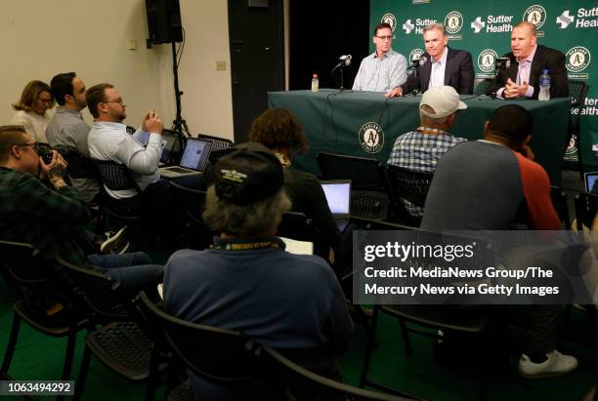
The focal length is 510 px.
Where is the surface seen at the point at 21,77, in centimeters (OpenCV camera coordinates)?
(-302, -134, 550)

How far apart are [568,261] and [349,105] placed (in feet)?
8.39

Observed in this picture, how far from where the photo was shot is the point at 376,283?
2.36 m

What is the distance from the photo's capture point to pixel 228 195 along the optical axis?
51.1 inches

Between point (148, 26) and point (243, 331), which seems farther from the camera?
point (148, 26)

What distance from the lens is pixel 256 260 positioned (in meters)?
1.30

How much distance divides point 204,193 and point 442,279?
1336 millimetres

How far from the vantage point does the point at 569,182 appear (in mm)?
5320

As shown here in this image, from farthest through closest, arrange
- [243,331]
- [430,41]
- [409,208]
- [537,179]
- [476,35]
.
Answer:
[476,35] > [430,41] > [409,208] > [537,179] > [243,331]

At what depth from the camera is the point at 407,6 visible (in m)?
6.70

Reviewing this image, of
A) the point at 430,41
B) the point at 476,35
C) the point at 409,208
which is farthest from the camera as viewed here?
the point at 476,35

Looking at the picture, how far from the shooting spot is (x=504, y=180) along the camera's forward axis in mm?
2029

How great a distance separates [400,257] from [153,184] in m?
2.06

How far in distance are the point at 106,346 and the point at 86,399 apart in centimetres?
50

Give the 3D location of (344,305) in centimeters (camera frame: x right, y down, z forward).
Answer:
(13, 29, 140)

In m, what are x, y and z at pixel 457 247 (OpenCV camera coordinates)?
(0.64, 0.19, 2.03)

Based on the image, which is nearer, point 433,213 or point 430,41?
point 433,213

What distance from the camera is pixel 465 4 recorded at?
20.3 feet

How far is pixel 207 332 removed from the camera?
124cm

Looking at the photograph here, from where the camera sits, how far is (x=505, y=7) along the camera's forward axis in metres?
5.86

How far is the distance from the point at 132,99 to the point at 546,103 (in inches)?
197

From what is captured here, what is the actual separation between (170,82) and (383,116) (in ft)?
12.7

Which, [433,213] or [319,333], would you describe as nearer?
[319,333]
